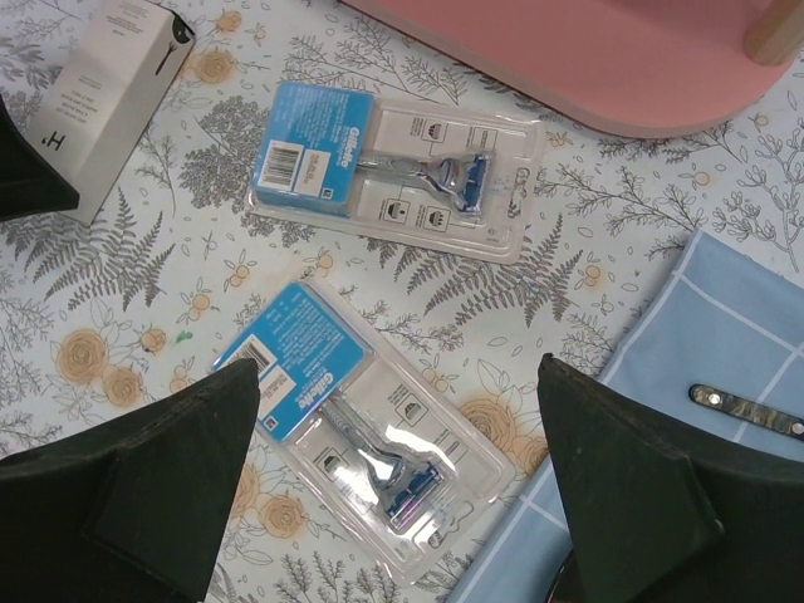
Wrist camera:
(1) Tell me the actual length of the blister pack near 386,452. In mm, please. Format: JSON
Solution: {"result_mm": 187}
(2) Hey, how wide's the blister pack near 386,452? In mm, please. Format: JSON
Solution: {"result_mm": 103}
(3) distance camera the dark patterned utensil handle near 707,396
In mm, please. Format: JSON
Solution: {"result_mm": 288}
